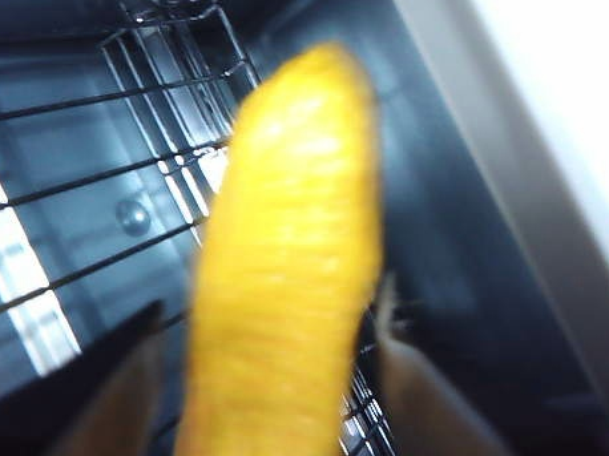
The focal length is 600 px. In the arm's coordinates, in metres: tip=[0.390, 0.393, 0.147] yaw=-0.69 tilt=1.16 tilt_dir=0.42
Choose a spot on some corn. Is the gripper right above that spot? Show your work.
Corn: pixel (285, 323)
Going straight down, the gripper lands at: (274, 315)
Offset right in the image: about -0.010 m
Offset up in the image: about -0.008 m
Image right, in the arm's axes = (cos(yaw), sin(yaw)) = (cos(-0.69), sin(-0.69)) = (0.771, -0.637)
Image up, in the arm's axes = (-sin(yaw), cos(yaw)) = (0.637, 0.771)
Move = offset right * image right + offset up * image up = -0.010 * (0.771, -0.637) + (-0.008) * (0.637, 0.771) = (-0.013, 0.000) m
Target = tip + move = (0.390, 0.393) + (-0.013, 0.000) = (0.377, 0.393) m
Distance to move = sqrt((-0.013)^2 + 0.000^2) = 0.013 m
Lined up (within 0.02 m)? 0.013 < 0.02, so yes
